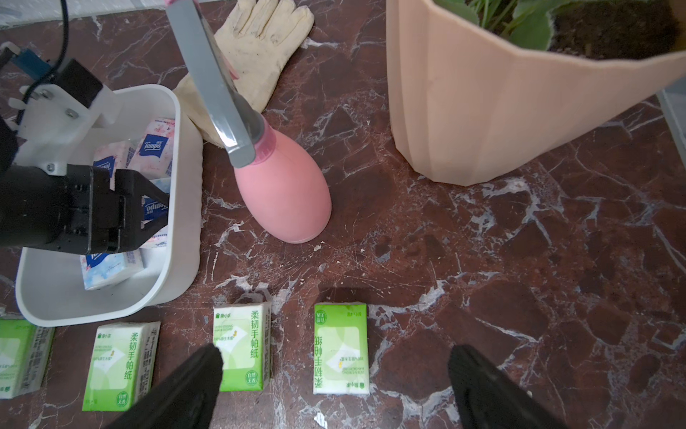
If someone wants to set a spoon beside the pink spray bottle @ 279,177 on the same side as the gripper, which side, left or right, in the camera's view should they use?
right

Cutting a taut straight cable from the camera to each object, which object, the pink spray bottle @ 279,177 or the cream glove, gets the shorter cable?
the pink spray bottle

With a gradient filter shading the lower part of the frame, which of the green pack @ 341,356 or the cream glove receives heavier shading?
the green pack

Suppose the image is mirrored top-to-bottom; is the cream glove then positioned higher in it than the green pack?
no

